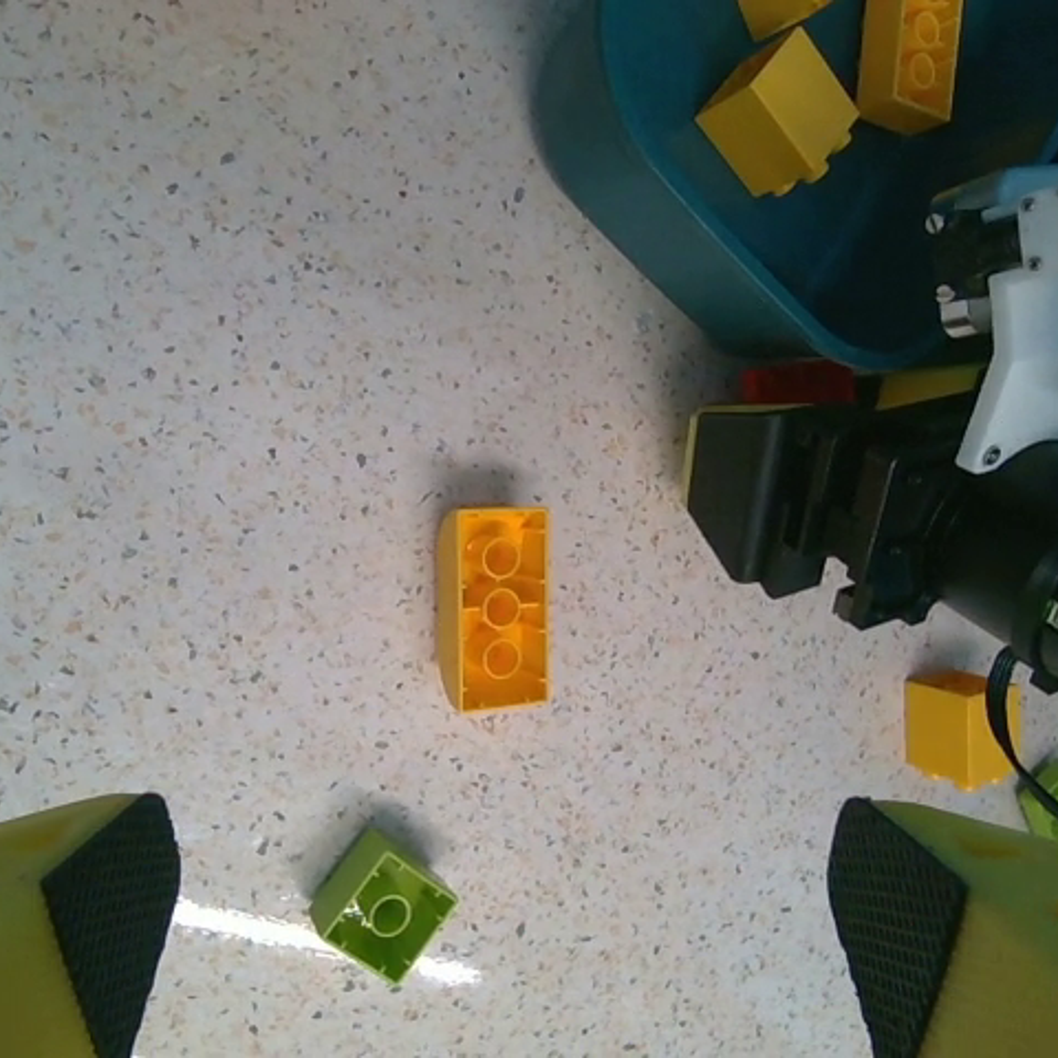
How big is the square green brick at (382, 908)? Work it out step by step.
Real span ≈ 3.7 cm
Edge pixels: (333, 870), (427, 943)
Span in the image = sqrt((427 - 333)^2 + (943 - 870)^2) = 119 px
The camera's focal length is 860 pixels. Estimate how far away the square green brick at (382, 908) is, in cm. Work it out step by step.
Depth = focal length * real span / span in the image = 860 * 3.7 / 119 = 26.7 cm
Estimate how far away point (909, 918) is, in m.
0.08
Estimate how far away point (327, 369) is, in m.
0.27
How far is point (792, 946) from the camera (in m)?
0.36
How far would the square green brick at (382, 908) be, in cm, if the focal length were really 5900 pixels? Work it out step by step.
Depth = focal length * real span / span in the image = 5900 * 3.7 / 119 = 183.4 cm
